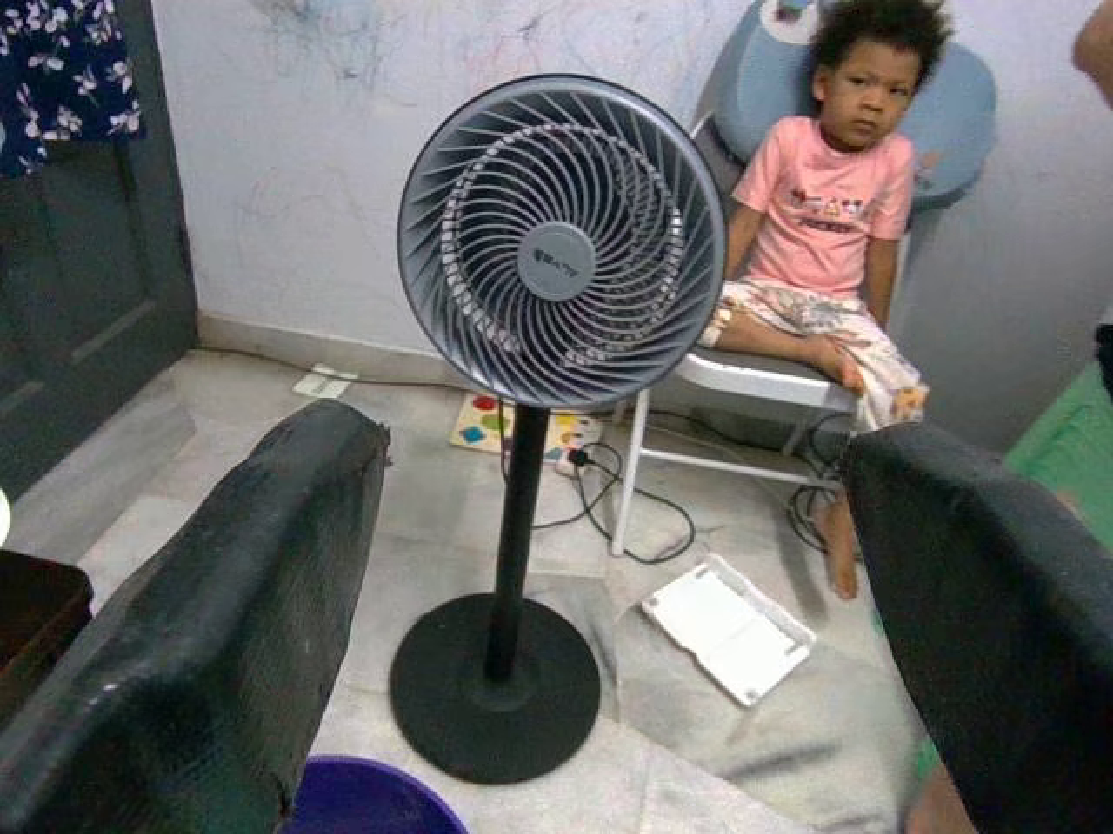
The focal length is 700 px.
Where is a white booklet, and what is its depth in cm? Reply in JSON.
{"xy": [743, 638], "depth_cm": 108.9}
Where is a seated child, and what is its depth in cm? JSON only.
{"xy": [825, 190], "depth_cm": 110.8}
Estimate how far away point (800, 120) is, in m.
1.11
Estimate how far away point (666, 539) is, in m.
1.26
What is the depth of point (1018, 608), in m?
0.07
